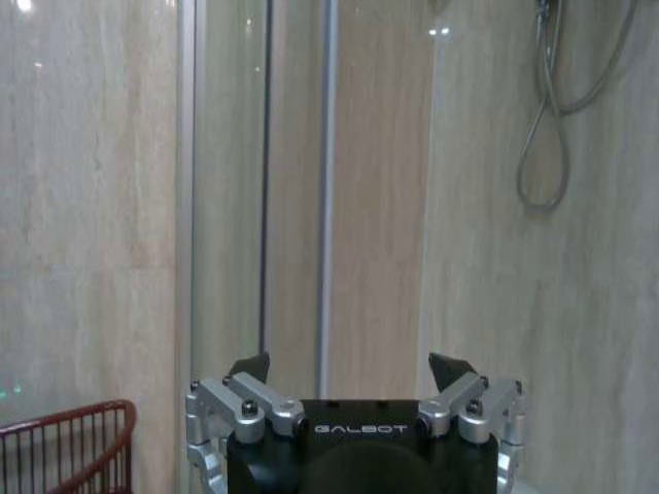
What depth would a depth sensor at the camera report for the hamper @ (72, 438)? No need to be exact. 26 in
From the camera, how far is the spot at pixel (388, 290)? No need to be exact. 47 in
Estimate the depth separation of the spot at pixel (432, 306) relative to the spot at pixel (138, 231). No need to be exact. 22 in
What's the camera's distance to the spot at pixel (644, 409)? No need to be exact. 31 in
